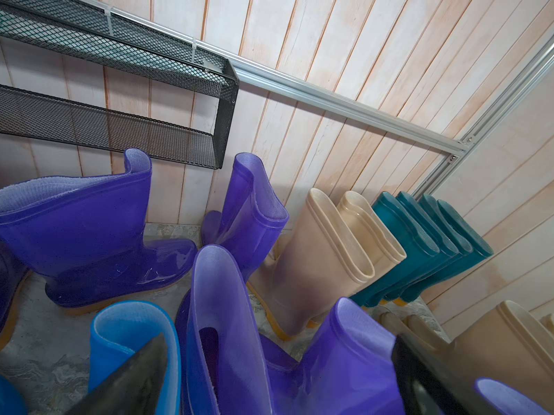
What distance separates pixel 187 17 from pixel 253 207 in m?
0.301

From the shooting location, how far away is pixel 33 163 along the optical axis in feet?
1.439

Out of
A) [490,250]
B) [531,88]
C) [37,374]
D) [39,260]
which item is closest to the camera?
[39,260]

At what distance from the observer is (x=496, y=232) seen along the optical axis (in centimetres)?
62.9

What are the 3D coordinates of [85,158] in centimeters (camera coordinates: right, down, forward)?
(-37.3, -8.9, 45.8)

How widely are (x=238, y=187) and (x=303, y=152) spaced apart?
0.827ft

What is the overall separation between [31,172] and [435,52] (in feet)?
2.799

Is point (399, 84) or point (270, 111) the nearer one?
point (270, 111)

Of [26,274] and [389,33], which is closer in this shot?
[26,274]

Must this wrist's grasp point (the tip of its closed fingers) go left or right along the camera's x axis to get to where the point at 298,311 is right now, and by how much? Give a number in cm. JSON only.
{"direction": "right", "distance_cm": 3.8}

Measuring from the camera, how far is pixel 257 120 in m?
0.509

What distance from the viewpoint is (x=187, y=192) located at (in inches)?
22.23

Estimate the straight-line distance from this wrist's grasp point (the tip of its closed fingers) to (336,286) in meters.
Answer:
0.262

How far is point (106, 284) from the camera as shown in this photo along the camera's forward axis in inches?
14.79

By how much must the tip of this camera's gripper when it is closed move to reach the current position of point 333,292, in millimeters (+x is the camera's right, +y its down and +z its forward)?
(83, 67, 250)

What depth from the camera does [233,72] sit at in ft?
1.078

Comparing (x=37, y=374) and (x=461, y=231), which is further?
(x=461, y=231)

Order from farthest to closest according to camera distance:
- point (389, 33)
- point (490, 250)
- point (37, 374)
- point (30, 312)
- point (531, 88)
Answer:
point (531, 88)
point (490, 250)
point (389, 33)
point (30, 312)
point (37, 374)

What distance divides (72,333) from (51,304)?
6.4 cm

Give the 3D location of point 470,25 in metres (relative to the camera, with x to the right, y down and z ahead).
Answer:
(0.405, -0.357, 0.488)

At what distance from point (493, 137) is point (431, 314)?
0.509 meters

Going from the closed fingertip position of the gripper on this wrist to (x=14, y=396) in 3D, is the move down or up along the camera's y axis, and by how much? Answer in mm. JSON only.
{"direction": "down", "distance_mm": 172}

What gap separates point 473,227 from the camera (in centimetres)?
67.4

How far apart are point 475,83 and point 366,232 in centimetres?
50.7

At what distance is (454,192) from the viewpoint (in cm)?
72.0

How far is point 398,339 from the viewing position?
0.088 m

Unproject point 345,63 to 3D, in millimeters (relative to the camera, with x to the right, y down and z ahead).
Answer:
(139, -275, 477)
